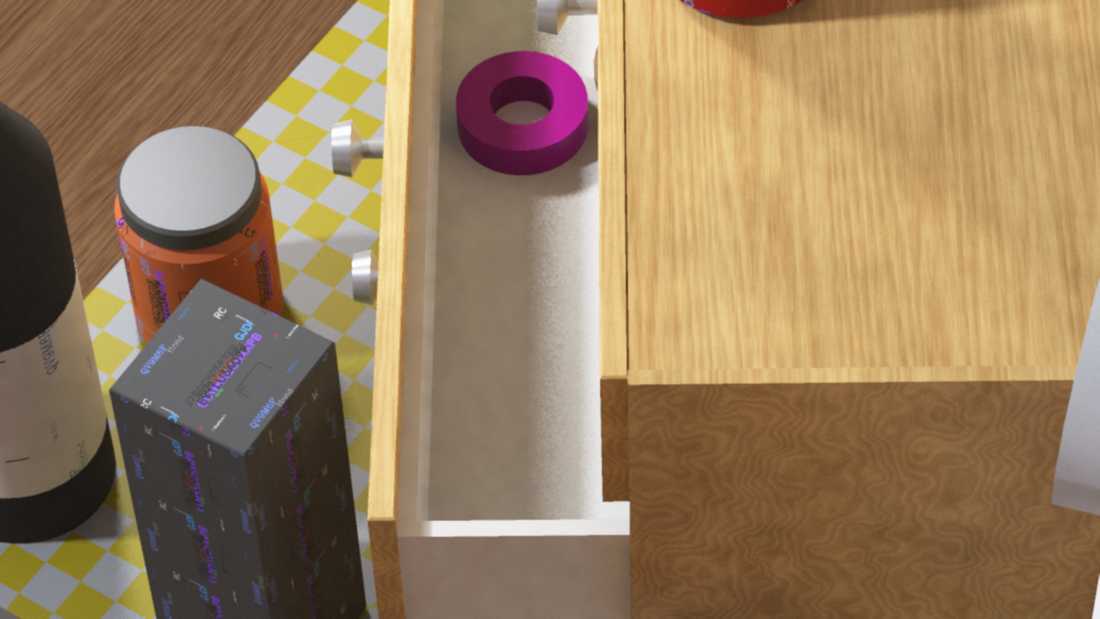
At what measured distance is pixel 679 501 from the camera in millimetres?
1487

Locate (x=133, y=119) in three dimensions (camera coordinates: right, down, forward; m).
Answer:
(-0.335, -0.152, 2.845)

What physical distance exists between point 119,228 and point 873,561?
0.451 meters

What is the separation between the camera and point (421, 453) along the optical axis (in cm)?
157.9

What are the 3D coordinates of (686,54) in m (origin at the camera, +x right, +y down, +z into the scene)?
(0.059, -0.110, 1.530)

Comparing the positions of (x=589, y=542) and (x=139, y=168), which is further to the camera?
(x=139, y=168)

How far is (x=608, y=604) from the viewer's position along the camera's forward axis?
1.574 metres

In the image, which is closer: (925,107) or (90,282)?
(925,107)

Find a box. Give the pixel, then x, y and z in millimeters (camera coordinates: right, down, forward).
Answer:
[240, 466], at (-134, 68, 1528)

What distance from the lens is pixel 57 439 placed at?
1700 millimetres

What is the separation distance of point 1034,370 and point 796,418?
9.8 centimetres

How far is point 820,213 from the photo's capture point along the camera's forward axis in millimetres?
1474

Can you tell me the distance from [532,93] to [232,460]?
0.325 m

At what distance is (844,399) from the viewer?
1.429 meters

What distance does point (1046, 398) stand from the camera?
56.21 inches

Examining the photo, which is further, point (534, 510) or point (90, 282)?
point (90, 282)

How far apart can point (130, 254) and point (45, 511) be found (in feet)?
0.442

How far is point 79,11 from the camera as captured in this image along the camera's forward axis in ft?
9.576
